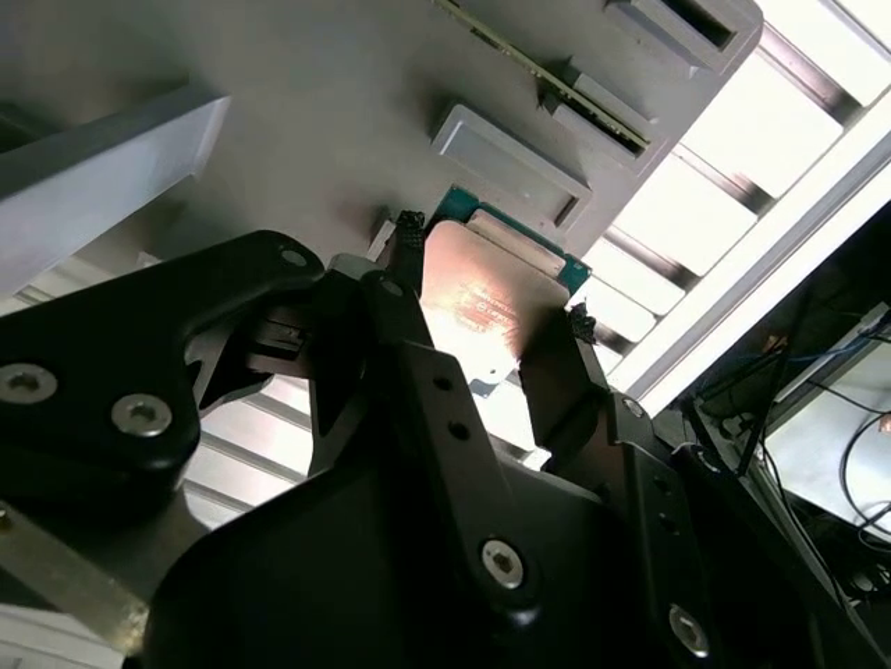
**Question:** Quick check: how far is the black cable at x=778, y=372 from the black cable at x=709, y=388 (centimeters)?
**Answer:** 18.8 centimetres.

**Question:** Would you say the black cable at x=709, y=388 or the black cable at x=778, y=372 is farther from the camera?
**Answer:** The black cable at x=709, y=388.

